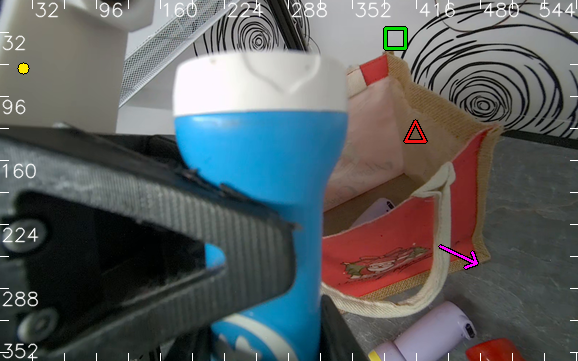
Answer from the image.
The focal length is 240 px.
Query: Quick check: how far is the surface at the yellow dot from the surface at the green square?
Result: about 60.4 cm
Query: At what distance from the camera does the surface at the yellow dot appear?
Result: about 6.1 cm
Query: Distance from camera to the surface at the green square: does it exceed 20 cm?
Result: yes
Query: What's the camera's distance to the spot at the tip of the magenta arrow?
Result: about 35.8 cm
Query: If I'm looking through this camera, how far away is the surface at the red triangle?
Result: about 32.5 cm
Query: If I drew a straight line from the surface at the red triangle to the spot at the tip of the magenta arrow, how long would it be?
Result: about 18.9 cm
